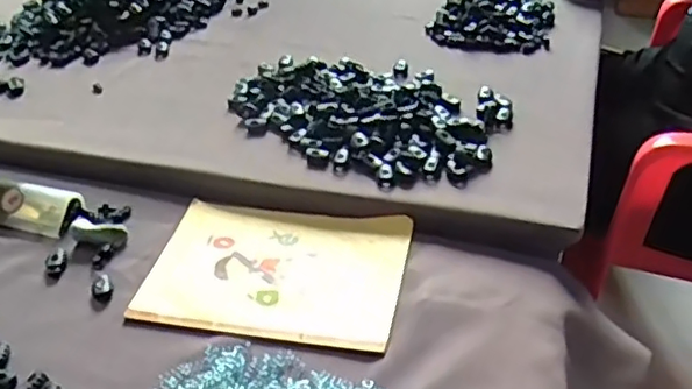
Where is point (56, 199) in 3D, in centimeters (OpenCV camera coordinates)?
(-27.2, 0.5, 66.6)

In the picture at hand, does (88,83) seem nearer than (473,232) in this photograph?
No

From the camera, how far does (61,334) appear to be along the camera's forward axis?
0.55m

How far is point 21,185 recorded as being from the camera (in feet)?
2.22

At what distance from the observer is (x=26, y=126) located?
77.0cm

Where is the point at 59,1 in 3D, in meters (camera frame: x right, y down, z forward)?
(-0.391, -0.263, 0.969)

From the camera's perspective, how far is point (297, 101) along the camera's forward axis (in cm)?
74.2

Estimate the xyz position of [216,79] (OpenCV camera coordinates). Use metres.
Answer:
(-0.154, -0.137, 0.845)

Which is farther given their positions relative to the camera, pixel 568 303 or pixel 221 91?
pixel 221 91

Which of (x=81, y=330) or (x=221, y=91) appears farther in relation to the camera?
(x=221, y=91)

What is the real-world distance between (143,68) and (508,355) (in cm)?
58.6

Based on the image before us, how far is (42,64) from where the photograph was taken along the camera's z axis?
89.5cm

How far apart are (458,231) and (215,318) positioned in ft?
0.71

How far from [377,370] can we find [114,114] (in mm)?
452

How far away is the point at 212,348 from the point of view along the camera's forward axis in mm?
530

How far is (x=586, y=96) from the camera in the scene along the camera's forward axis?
734 millimetres

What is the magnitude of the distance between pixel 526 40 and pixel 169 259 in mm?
512

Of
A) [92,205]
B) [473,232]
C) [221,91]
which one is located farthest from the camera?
[221,91]

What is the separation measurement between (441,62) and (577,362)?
40.7 centimetres

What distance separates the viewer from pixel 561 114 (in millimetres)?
714

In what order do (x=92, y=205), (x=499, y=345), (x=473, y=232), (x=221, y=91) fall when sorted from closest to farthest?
(x=499, y=345) < (x=473, y=232) < (x=92, y=205) < (x=221, y=91)

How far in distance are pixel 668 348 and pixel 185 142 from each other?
0.86 meters

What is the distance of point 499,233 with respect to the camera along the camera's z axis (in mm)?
602
